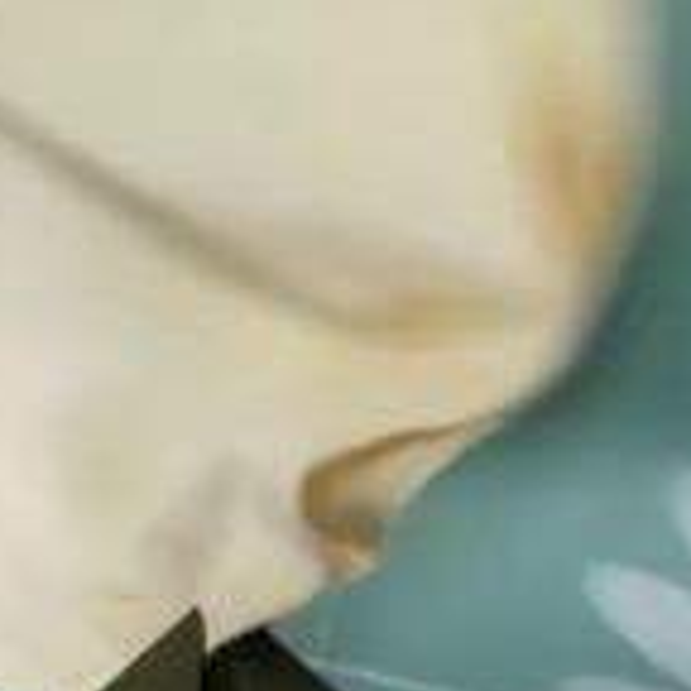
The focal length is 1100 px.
What's the camera depth reading for the surface at [655, 487]? I need it in metres. Reply in plain English. 0.156 m or so.
I want to know how far the surface at [535, 405] is from the camera. I need it in metres. Reply in plain English. Roughly 0.159 m from the viewpoint.
Checking: how far is the surface at [674, 487] from my camera right now? I need it in metres. Reply in plain English. Roughly 0.154 m.
Figure out whether the surface at [679, 98] or the surface at [640, 674] is nearer the camera. Reply in plain English. The surface at [679, 98], I think.
The surface at [515, 645] is less than 0.1 m from camera, true? no
Compute the depth of the surface at [501, 544] in camera coordinates. I need it in metres. Reply in plain English. About 0.171 m from the camera.
What's the 3D distance the surface at [655, 487] to the surface at [679, 98]? I need it in metres. Reply in plain English. About 0.052 m apart.
Checking: how far is the surface at [515, 645] from the surface at [674, 487]? I need it in metres. Reply in plain English. 0.040 m or so.
